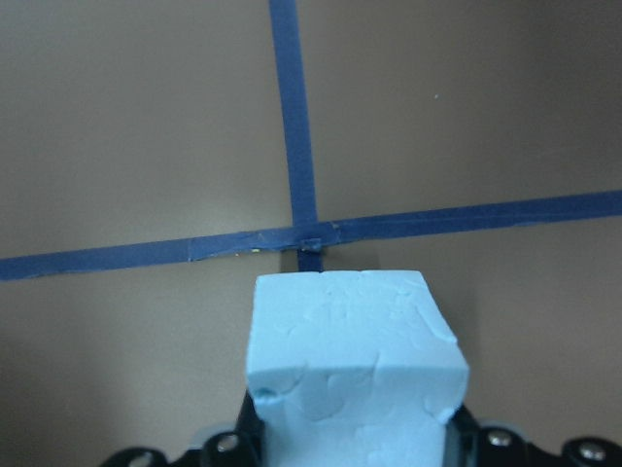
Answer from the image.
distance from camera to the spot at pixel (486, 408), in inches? 7.3 inches
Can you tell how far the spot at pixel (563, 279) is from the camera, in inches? 6.8 inches
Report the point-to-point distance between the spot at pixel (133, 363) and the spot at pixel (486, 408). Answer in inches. 5.8 inches
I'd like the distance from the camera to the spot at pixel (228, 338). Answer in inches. 7.3 inches
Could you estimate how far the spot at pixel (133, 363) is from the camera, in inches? 7.5 inches
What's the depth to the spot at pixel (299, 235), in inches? 6.9 inches
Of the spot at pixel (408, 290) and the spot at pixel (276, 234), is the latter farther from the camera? yes
